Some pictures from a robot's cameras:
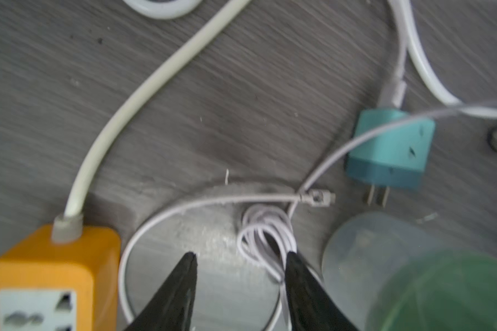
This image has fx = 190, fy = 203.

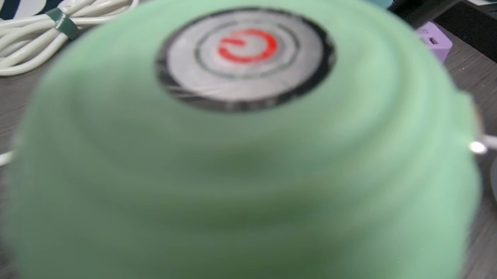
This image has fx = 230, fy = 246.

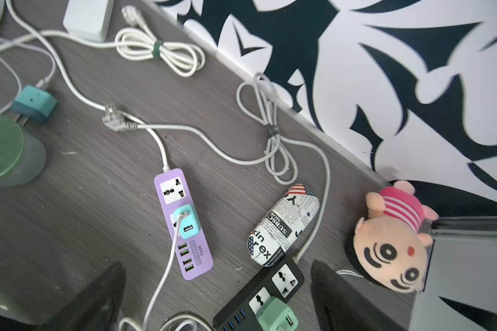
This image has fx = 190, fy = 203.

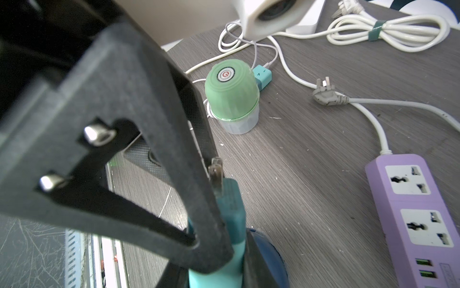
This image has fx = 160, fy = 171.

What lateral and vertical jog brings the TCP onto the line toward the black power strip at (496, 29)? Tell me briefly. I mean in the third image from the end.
Jog 223 mm right and 70 mm up.
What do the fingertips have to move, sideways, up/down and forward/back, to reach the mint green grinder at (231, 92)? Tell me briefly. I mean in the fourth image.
Looks like 12 mm right, 48 mm up and 176 mm forward.
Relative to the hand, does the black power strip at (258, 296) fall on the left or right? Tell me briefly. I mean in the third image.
Looks like right.
